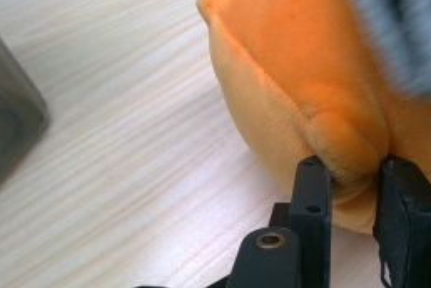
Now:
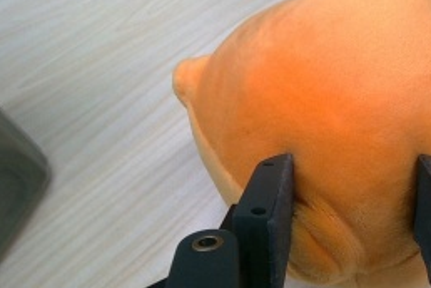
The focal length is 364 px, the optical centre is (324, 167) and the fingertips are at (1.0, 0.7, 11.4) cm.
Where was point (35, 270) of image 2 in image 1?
[24, 209]
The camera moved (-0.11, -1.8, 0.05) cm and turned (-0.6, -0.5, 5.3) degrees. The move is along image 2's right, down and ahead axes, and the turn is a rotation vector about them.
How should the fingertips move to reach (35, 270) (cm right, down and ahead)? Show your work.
Same point in image 1: (24, 209)
Lens distortion: small
Corrected for the turn = (24, 209) rotated by (0.6, 0.5, -5.3) degrees = (35, 232)
Shift in y = 232 - 270 = -38 px
Pixels from centre = 232 - 167 = 65 px
Depth = (focal length * move down - pixels from centre * move ahead) / shift = (364 * (-1.8) - 65 * 0.05) / (-38) = (-655.2 - 3.25) / (-38) = -658.45 / (-38) = 17.3 cm
Right of the camera ~ -13.9 cm
Down from the camera ~ 4.9 cm
From the fingertips = (right, down, depth) - fingertips = (-13.9, 4.9, 17.3) - (1.0, 0.7, 11.4) = (-14.9, 4.2, 5.9) cm
Between the fingers? no
